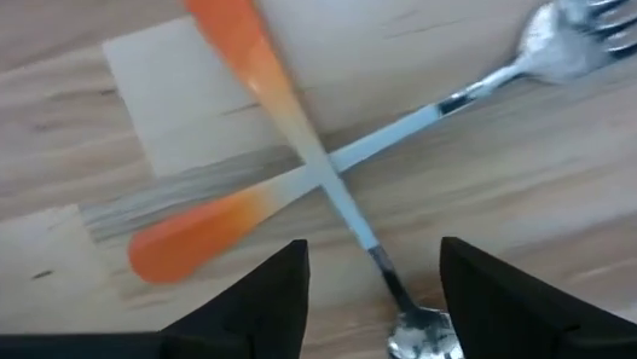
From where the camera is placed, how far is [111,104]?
127mm

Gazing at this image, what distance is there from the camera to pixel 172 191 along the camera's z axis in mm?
132

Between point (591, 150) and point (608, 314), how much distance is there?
7.8 cm

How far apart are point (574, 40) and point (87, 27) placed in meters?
0.145

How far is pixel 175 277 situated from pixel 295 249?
63mm

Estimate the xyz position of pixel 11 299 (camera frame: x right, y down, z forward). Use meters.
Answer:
(-0.112, 0.044, 0.146)

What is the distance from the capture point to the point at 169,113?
0.126 m

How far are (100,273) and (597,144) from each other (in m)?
0.173

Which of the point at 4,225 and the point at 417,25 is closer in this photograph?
the point at 417,25

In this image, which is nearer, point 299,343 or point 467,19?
point 299,343

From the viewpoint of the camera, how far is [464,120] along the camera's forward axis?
120mm

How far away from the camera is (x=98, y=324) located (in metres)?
0.147

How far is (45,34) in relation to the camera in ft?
0.402

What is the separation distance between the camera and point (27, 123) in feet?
0.426

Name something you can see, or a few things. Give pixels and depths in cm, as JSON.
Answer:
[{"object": "fork", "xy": [430, 111], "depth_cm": 11.9}, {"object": "spoon", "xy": [311, 148], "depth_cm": 12.5}]

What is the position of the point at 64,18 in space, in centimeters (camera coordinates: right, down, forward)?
(-7.6, -4.8, 12.1)

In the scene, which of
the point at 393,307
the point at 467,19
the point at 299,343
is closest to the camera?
the point at 299,343

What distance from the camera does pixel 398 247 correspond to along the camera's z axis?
0.132m
